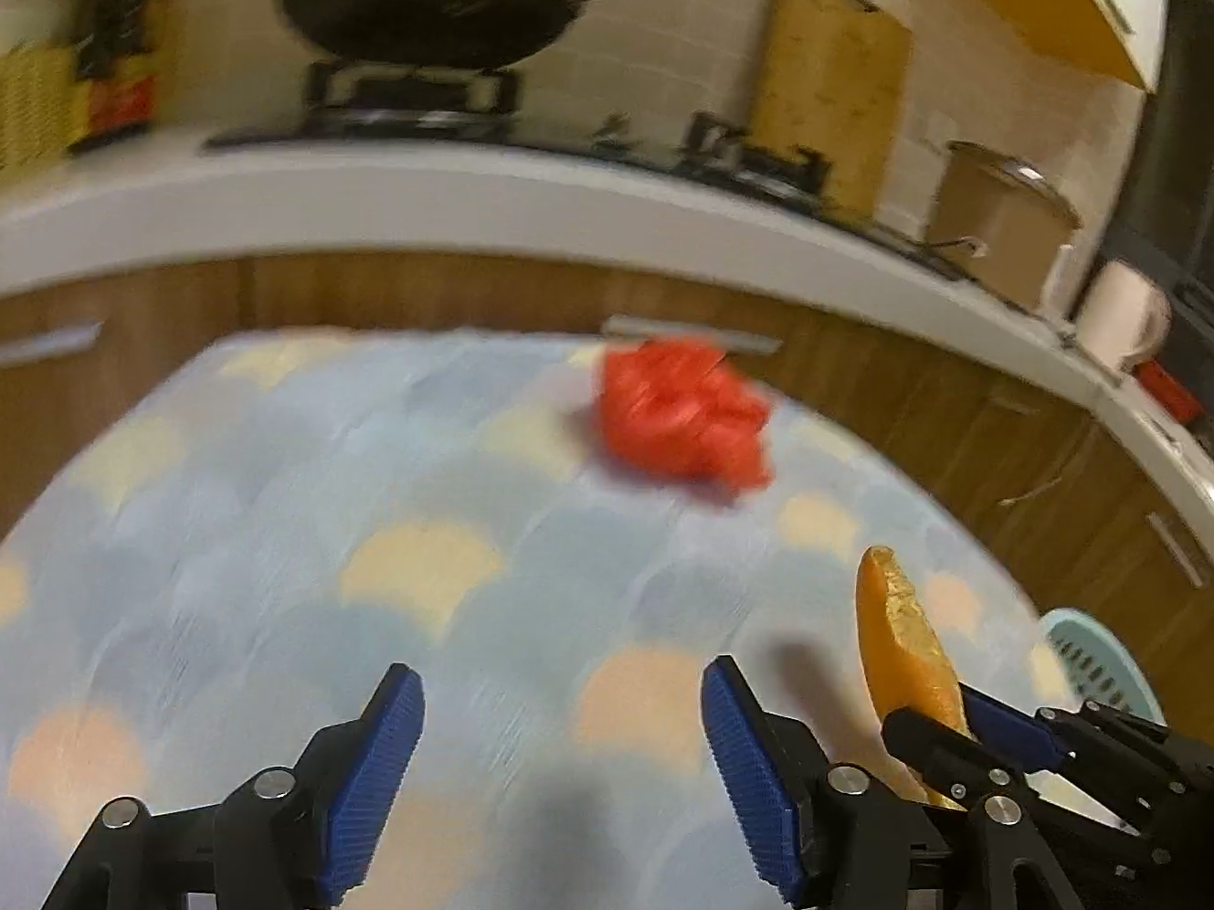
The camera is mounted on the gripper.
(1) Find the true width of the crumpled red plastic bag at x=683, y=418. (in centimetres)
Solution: The crumpled red plastic bag at x=683, y=418 has a width of 8.2 centimetres.
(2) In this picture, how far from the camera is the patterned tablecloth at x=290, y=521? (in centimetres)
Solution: In this image, the depth of the patterned tablecloth at x=290, y=521 is roughly 19.5 centimetres.
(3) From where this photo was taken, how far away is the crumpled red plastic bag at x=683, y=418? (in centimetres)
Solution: Seen from the camera, the crumpled red plastic bag at x=683, y=418 lies at a depth of 24.0 centimetres.
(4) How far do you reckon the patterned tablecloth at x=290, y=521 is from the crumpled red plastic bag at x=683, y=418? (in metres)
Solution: As the crow flies, the patterned tablecloth at x=290, y=521 to the crumpled red plastic bag at x=683, y=418 is 0.168 metres.
